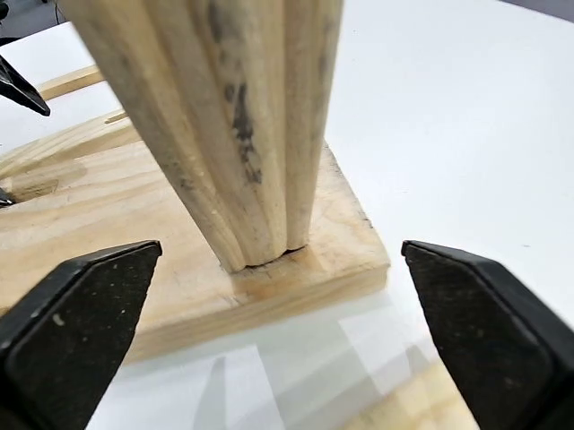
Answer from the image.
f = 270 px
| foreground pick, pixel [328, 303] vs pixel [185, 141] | pixel [185, 141] |
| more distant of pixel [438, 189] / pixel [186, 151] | pixel [438, 189] |
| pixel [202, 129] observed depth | 2.5 inches |
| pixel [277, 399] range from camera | 4.4 inches |
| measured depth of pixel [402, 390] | 4.0 inches |
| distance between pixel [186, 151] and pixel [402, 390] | 4.3 inches |
